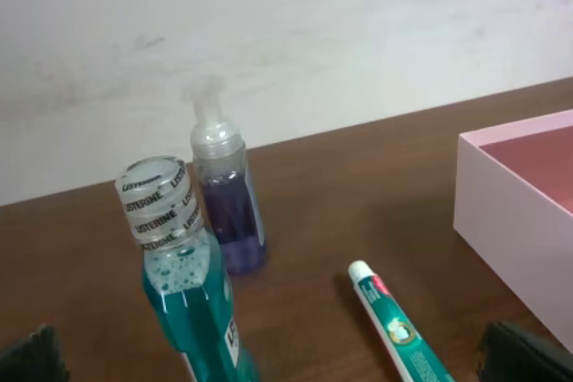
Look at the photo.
From the camera's view, to sweep the purple pump bottle at (227, 186) away from the gripper, do you sweep to the right?
No

In image pixels, stepping by dx = x of the purple pump bottle at (227, 186) minus x of the toothpaste tube at (411, 361) moves you which way, left or right?
Left

If the gripper always grabs whichever remaining object is closest to the camera, would it grab the teal mouthwash bottle at (193, 312) earlier than the purple pump bottle at (227, 186)?
Yes

If the robot exchanged the positions of the toothpaste tube at (411, 361) and the teal mouthwash bottle at (193, 312), would the teal mouthwash bottle at (193, 312) appear on the left or right of the toothpaste tube at (411, 361)?
Right

Which of the teal mouthwash bottle at (193, 312) or the purple pump bottle at (227, 186) would a ball rolled straight from the camera at constant speed hit first, if aimed at each in turn?
The teal mouthwash bottle

